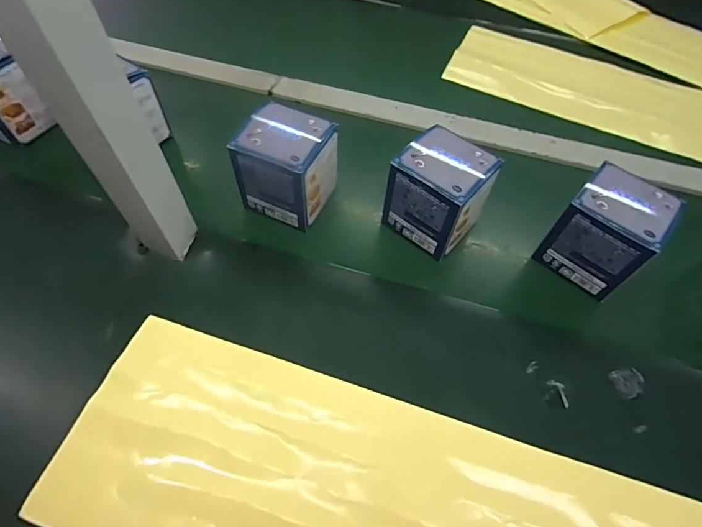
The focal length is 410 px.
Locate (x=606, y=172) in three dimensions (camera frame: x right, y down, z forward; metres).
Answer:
(0.252, -0.090, 0.398)

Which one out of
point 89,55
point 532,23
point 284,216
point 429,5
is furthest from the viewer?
point 429,5

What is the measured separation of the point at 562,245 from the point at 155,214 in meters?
0.390

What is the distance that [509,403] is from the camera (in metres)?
0.373

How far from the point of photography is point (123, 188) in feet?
1.097

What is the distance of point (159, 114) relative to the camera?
489 mm

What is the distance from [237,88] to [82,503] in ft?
1.656

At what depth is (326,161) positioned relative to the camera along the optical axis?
0.420 meters

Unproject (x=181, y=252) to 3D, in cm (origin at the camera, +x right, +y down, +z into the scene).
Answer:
(-17.3, -1.2, 41.8)

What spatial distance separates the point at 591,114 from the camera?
575 mm

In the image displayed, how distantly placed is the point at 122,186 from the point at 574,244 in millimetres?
413

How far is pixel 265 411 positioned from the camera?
13.54 inches

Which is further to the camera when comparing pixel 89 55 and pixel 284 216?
pixel 284 216

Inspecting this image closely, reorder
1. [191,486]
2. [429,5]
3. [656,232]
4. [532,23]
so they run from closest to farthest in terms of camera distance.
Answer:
[191,486]
[656,232]
[532,23]
[429,5]

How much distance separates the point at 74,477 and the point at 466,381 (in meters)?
0.329

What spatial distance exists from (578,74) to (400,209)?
43.7cm

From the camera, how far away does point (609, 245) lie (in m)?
0.371

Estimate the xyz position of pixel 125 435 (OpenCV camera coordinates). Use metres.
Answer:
(-0.175, 0.133, 0.323)

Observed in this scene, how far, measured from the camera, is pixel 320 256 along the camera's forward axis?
0.499 metres

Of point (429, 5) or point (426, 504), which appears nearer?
point (426, 504)

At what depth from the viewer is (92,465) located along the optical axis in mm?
314

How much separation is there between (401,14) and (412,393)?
0.664m

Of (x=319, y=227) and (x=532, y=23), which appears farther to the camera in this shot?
(x=532, y=23)
